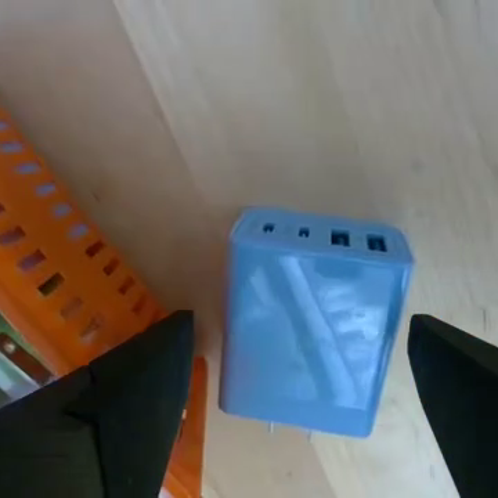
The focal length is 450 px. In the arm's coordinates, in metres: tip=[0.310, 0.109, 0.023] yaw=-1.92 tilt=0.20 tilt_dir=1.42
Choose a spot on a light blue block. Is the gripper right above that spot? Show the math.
Light blue block: pixel (317, 325)
Where the gripper would land: (302, 321)
Offset right in the image ≈ 0.004 m
Offset up in the image ≈ -0.001 m
Image right, in the arm's axes = (cos(yaw), sin(yaw)) = (cos(-1.92), sin(-1.92)) = (-0.342, -0.940)
Image up, in the arm's axes = (-sin(yaw), cos(yaw)) = (0.940, -0.342)
Move = offset right × image right + offset up × image up = 0.004 × (-0.342, -0.940) + (-0.001) × (0.940, -0.342) = (-0.002, -0.003) m
Target = tip + move = (0.310, 0.109) + (-0.002, -0.003) = (0.308, 0.106) m
Length of the move = √((-0.002)² + (-0.003)²) = 0.004 m
Lined up (within 0.02 m)? 0.004 < 0.02, so yes
